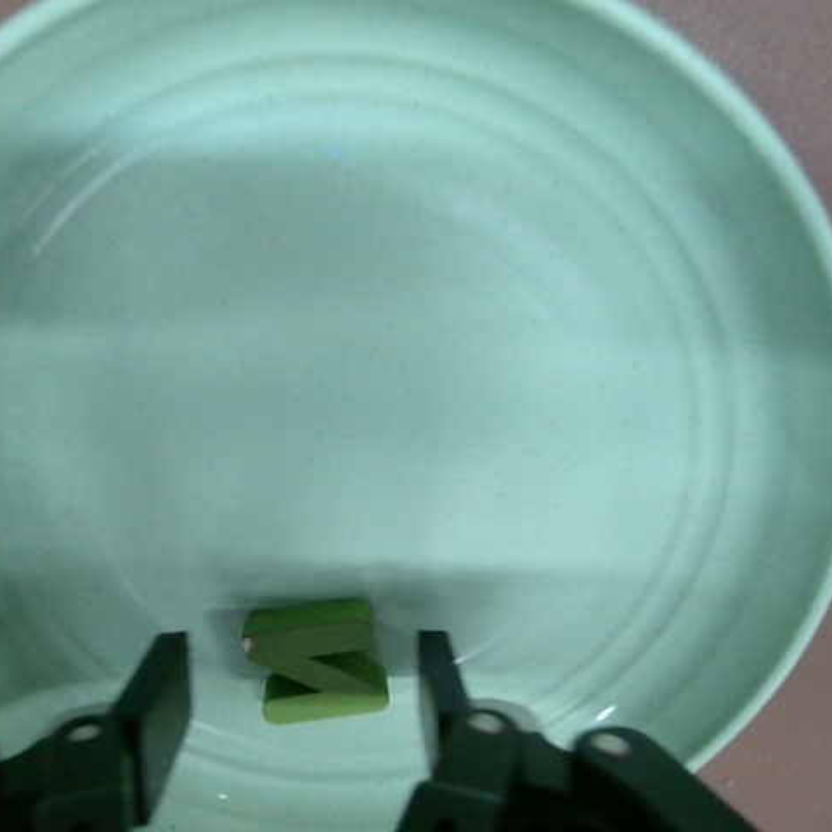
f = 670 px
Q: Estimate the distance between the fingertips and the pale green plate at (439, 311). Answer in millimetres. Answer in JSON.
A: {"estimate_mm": 91}
